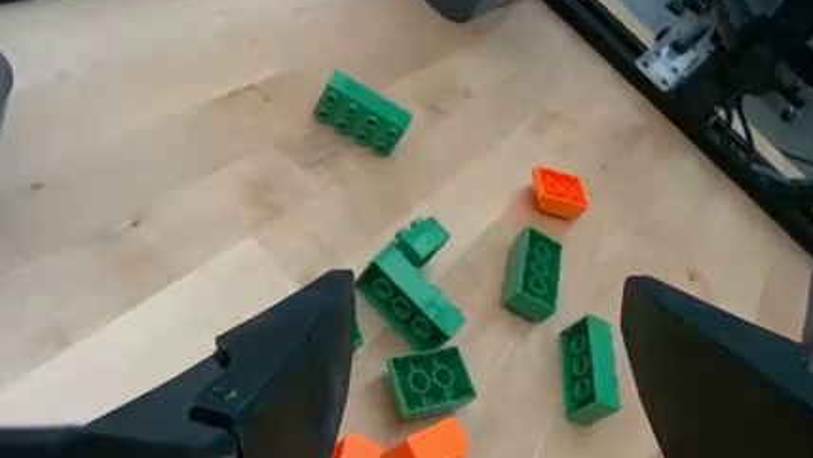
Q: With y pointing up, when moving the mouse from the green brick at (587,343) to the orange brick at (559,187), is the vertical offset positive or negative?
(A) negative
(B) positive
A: B
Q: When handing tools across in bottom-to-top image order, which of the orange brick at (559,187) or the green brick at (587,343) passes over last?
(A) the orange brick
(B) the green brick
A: A
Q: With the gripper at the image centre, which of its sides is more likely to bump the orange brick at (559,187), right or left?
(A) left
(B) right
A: B
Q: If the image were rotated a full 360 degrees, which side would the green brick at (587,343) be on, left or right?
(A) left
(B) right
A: B
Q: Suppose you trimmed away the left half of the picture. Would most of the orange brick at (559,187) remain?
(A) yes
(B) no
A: A
